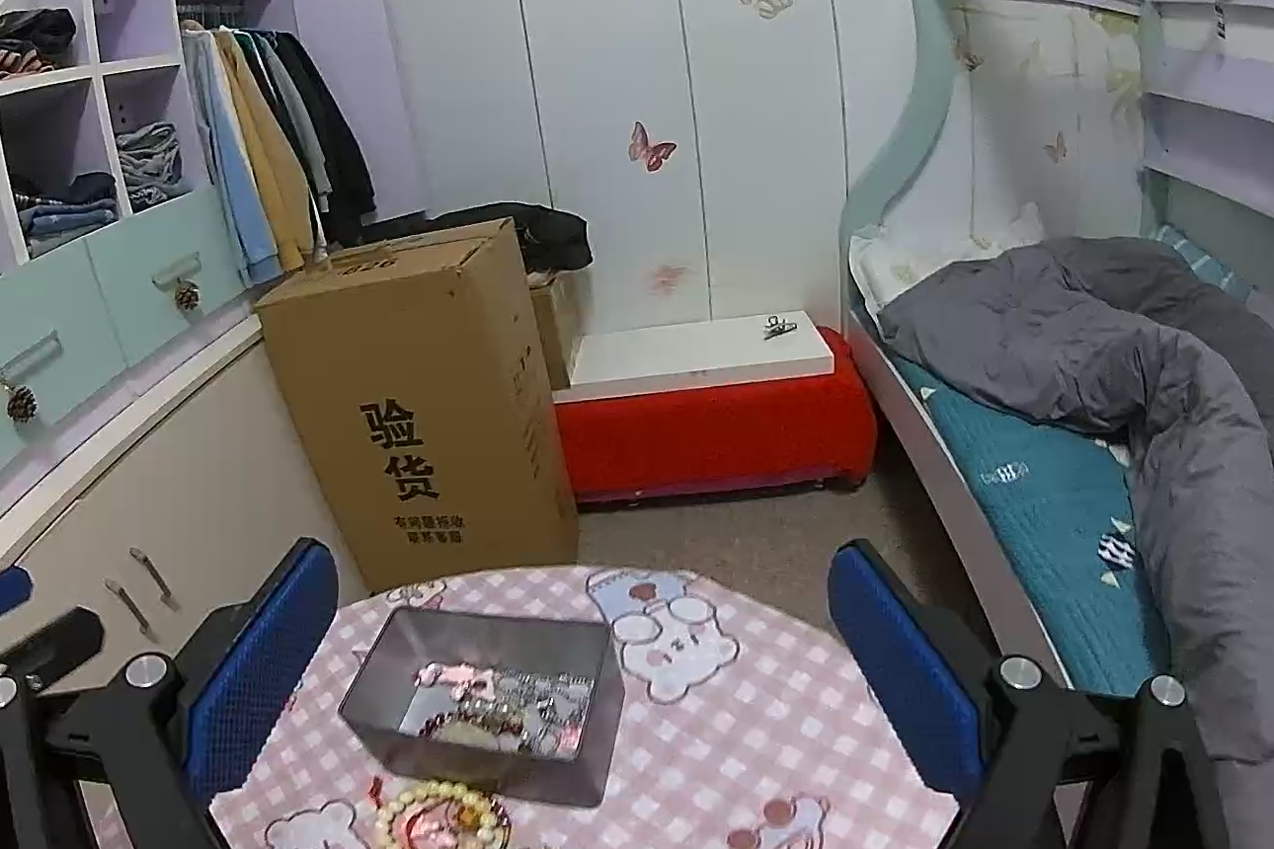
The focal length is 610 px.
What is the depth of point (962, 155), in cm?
134.3
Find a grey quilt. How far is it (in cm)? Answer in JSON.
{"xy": [1083, 334], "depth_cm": 86.4}
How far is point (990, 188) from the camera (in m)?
1.364
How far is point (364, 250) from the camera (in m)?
1.207
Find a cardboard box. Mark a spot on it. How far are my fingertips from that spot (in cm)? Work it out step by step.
Where the fingertips would meet: pixel (585, 542), depth ≈ 12.9 cm
Cardboard box: pixel (557, 307), depth ≈ 141.8 cm
Ahead = object depth − fingertip depth = 141.8 − 12.9 = 128.9 cm
Right of the fingertips ≈ -5.4 cm
Down from the fingertips ≈ -19.1 cm
Straight-line distance = √(ahead² + right² + down²) = √(128.9² + (-5.4)² + (-19.1)²) = 130.4 cm
